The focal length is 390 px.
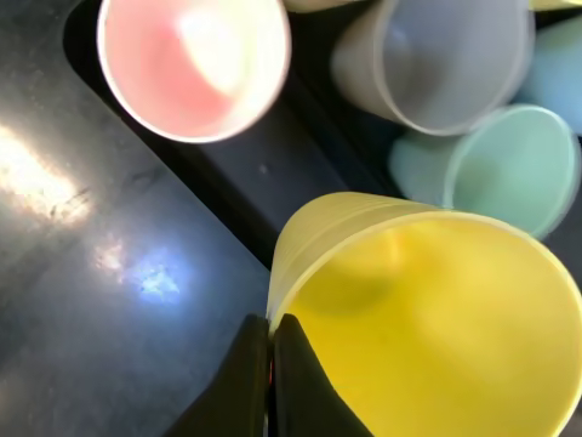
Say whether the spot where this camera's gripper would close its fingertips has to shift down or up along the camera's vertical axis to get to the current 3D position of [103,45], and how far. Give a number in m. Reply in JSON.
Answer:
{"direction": "up", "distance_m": 0.102}

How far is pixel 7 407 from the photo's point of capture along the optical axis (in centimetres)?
25.1

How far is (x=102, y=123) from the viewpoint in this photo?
22.9cm

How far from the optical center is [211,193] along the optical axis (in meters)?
0.259

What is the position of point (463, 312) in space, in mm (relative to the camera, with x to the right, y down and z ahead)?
(55, 30, 132)

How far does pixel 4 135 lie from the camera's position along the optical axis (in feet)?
0.704

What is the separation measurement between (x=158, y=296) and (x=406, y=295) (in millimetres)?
178

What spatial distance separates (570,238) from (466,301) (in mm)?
268

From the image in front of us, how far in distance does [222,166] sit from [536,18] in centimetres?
22.8

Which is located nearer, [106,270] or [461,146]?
[461,146]

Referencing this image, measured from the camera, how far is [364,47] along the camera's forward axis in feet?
0.630

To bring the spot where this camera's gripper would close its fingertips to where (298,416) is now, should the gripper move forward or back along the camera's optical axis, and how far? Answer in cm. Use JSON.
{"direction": "back", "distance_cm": 3.5}

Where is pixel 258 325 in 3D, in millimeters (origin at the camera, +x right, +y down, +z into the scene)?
(-7, 24, 86)

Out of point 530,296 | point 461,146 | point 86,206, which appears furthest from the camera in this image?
point 86,206

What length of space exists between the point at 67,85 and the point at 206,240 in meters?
0.129

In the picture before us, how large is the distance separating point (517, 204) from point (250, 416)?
0.750ft

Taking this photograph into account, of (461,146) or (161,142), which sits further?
(161,142)

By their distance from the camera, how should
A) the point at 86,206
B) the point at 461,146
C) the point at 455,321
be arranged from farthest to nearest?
the point at 86,206 → the point at 461,146 → the point at 455,321

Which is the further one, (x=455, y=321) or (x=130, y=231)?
(x=130, y=231)

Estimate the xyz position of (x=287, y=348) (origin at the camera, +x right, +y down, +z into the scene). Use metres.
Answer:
(-0.001, 0.027, 0.081)

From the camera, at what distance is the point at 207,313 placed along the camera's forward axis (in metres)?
0.279

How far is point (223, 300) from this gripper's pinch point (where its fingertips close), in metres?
0.190

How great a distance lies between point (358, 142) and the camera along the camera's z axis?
0.904ft

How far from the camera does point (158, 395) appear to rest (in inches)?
11.13

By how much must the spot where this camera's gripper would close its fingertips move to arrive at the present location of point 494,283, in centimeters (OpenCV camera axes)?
(6.9, -1.7, 2.6)

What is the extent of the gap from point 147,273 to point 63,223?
0.063 m

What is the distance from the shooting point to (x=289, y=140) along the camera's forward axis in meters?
0.264
